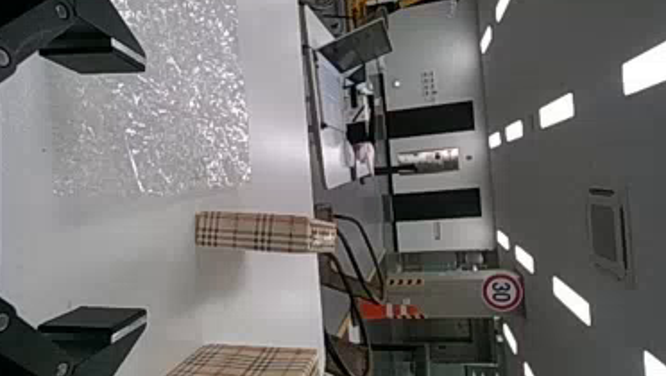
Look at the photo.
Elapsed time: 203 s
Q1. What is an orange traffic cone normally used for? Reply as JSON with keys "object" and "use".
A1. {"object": "traffic cone", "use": "marking hazards or directing traffic"}

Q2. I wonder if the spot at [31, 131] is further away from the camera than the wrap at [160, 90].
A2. no

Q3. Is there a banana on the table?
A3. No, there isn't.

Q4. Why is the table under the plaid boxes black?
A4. The table is actually white, not black.

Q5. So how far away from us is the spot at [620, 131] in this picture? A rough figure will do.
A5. 11 ft

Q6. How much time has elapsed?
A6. 203 seconds

